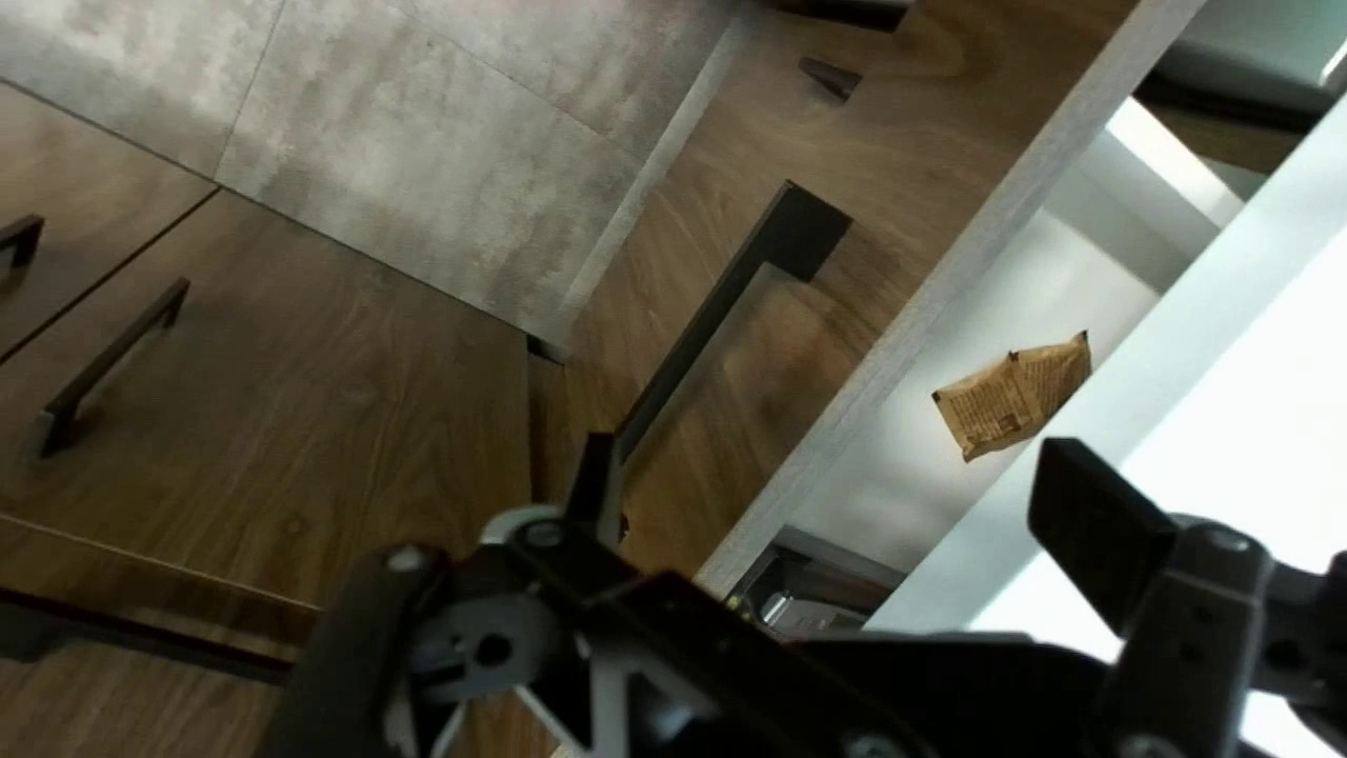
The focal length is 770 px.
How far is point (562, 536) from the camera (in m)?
0.115
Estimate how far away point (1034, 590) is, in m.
0.294
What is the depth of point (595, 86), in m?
0.992
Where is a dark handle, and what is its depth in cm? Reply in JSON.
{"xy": [727, 295], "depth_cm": 34.3}
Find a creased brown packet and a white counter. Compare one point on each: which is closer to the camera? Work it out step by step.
Creased brown packet: at (1014, 397), depth ≈ 43.0 cm
White counter: at (1262, 422), depth ≈ 26.8 cm
Compare the depths: 26.8 < 43.0
Answer: white counter
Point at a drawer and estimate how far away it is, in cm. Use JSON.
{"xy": [931, 304], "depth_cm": 27.9}
